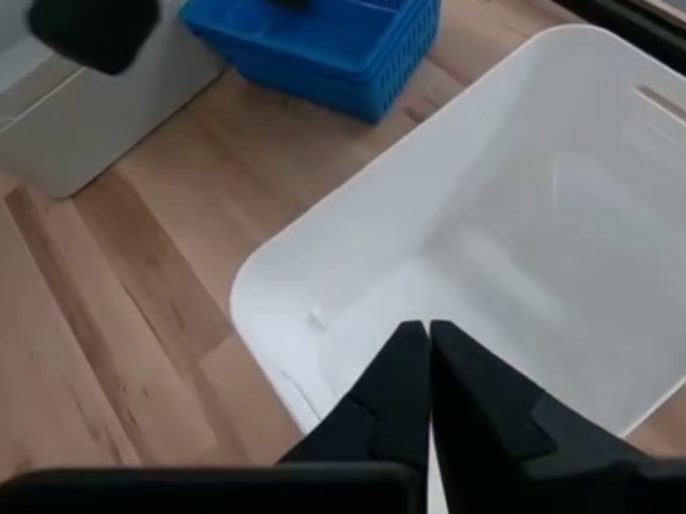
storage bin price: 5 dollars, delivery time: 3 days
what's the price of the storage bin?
5 dollars

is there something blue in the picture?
yes, there's a blue plastic basket near the top.

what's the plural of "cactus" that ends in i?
cacti

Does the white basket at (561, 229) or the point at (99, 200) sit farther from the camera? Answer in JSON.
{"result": "point at (99, 200)"}

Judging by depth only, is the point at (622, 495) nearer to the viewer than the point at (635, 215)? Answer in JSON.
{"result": true}

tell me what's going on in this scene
a black gripper is reaching over an open white plastic bin on a wood-look surface. a blue basket and a pale grey or white container sit behind it, and some dark objects are partly in view at the edges.

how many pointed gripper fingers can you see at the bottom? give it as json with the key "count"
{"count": 2}

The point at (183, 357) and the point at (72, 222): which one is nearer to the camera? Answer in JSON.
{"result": "point at (183, 357)"}

